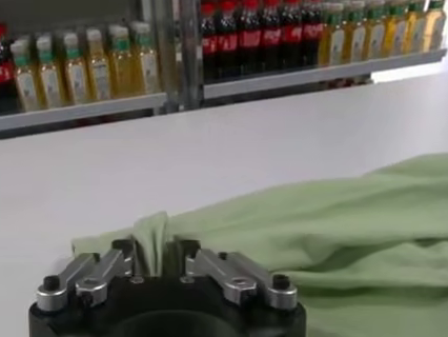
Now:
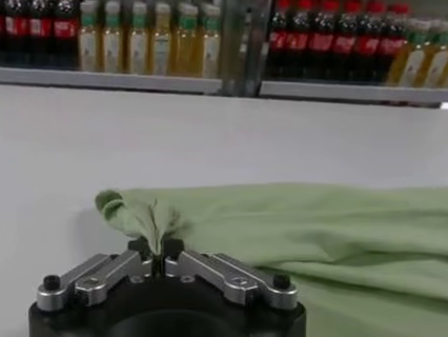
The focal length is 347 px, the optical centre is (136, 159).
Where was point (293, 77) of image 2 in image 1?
[233, 76]
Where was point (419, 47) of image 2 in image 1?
[338, 27]
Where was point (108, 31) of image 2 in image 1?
[44, 67]
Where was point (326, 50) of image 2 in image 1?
[257, 45]
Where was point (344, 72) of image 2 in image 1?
[278, 62]
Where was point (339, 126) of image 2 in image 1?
[279, 123]
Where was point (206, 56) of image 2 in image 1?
[146, 72]
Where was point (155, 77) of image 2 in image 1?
[100, 103]
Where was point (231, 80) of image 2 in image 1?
[175, 91]
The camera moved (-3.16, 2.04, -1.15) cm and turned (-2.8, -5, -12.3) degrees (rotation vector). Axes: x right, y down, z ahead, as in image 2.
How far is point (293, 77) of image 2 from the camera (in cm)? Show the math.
In image 1: (233, 76)
Lens distortion: small
Corrected for the turn = (233, 76) rotated by (2.8, 5, 12.3) degrees = (286, 82)
Parallax in x = 286 - 293 = -7 px, too small to triangulate
Depth by eye ≈ 107.8 cm
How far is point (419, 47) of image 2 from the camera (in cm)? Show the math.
In image 1: (338, 27)
Lens distortion: small
Corrected for the turn = (338, 27) rotated by (2.8, 5, 12.3) degrees = (413, 52)
Parallax in x = 413 - 419 = -6 px, too small to triangulate
Depth by eye ≈ 103.1 cm
